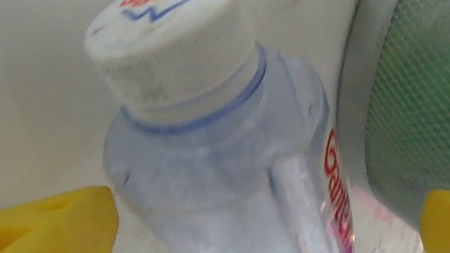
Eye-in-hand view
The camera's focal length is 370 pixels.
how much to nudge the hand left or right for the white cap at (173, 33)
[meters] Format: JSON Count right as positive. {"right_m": -0.016}
